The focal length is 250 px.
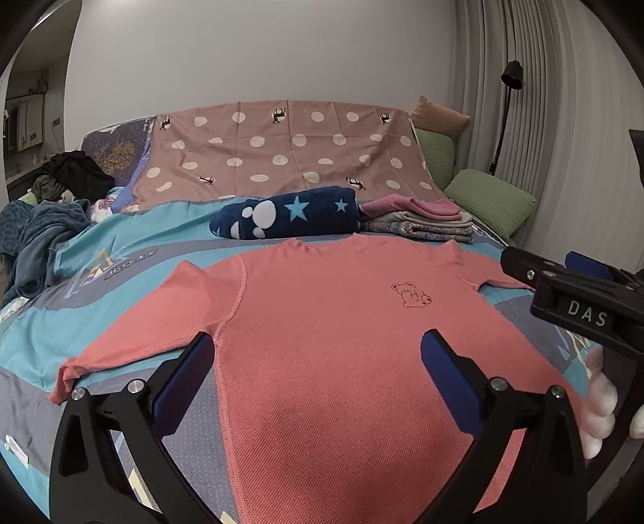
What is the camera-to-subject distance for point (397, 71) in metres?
1.184

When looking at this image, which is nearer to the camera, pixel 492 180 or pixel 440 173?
pixel 492 180

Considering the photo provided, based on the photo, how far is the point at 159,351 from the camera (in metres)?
0.215

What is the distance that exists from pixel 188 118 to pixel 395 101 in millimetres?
1219

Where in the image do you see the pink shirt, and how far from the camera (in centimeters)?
(322, 343), 24.5 centimeters

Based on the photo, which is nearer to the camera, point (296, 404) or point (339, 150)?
point (296, 404)

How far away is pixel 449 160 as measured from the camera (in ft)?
4.445

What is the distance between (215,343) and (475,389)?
23.2cm

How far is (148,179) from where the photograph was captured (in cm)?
84.0

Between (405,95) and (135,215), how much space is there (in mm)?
1616

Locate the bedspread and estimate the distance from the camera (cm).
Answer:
(121, 258), 48.9 cm

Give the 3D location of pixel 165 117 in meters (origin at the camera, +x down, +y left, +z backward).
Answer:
(-0.748, 0.798, -0.940)

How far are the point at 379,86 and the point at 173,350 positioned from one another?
1.614 meters

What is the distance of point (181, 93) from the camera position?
3.106 ft

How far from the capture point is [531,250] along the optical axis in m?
0.992

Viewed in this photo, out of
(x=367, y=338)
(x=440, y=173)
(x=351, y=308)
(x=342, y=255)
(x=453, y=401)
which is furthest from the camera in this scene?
(x=440, y=173)

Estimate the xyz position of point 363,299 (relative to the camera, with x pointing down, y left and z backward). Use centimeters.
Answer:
(4.8, -5.6, -31.2)

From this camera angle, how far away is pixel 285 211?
20.90 inches

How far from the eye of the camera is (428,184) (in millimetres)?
1143
